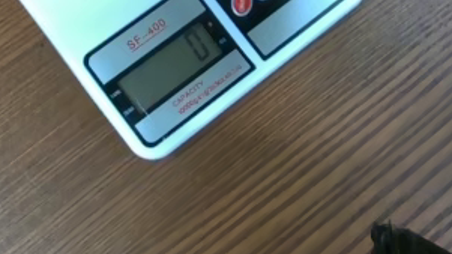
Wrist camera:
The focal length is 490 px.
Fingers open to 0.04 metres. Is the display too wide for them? no
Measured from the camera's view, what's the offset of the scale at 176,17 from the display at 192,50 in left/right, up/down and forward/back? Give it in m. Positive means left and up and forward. 0.008, 0.017, 0.002
